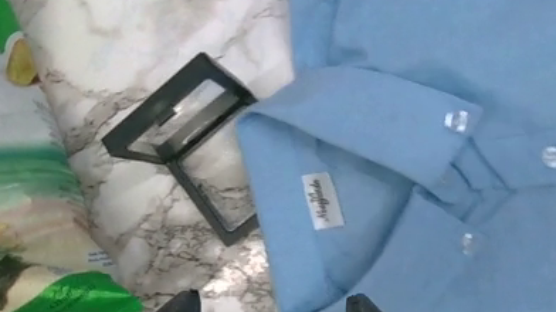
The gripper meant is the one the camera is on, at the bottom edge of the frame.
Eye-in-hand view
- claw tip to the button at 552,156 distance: 23.2 cm.
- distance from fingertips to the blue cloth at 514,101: 23.2 cm.
